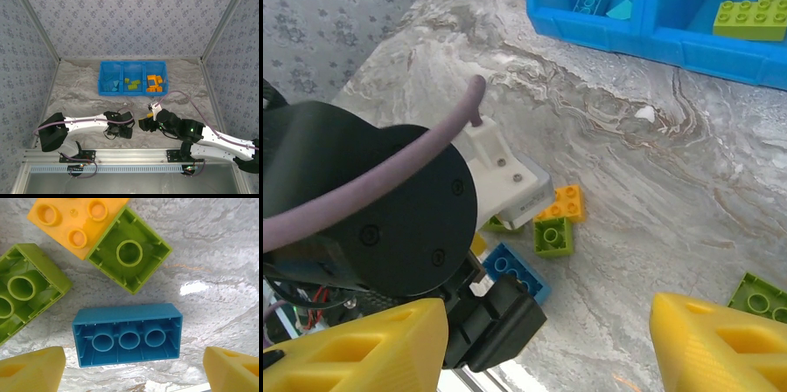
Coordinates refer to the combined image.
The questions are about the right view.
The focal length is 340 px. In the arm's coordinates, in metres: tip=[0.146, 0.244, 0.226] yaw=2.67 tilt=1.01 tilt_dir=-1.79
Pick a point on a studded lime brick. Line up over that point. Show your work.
Studded lime brick: pixel (776, 303)
Where the gripper would land: (650, 351)
Offset right in the image ~ 0.091 m
Offset up in the image ~ 0.025 m
Image right, in the arm's axes = (cos(yaw), sin(yaw)) = (cos(2.67), sin(2.67)) = (-0.891, 0.454)
Image up, in the arm's axes = (-sin(yaw), cos(yaw)) = (-0.454, -0.891)
Move = offset right * image right + offset up * image up = 0.091 * (-0.891, 0.454) + 0.025 * (-0.454, -0.891) = (-0.092, 0.019) m
Target = tip + move = (0.146, 0.244) + (-0.092, 0.019) = (0.054, 0.263) m
Length of the move = sqrt((-0.092)**2 + 0.019**2) = 0.094 m
Lined up before moving (within 0.02 m)? 0.094 >= 0.02, so no
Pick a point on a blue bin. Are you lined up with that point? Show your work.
Blue bin: pixel (683, 47)
Where the gripper would land: (650, 351)
Offset right in the image ~ 0.078 m
Offset up in the image ~ 0.247 m
Image right, in the arm's axes = (cos(yaw), sin(yaw)) = (cos(2.67), sin(2.67)) = (-0.891, 0.454)
Image up, in the arm's axes = (-sin(yaw), cos(yaw)) = (-0.454, -0.891)
Move = offset right * image right + offset up * image up = 0.078 * (-0.891, 0.454) + 0.247 * (-0.454, -0.891) = (-0.182, -0.185) m
Target = tip + move = (0.146, 0.244) + (-0.182, -0.185) = (-0.036, 0.059) m
Length of the move = sqrt((-0.182)**2 + (-0.185)**2) = 0.260 m
Lined up (within 0.02 m)? 0.260 >= 0.02, so no
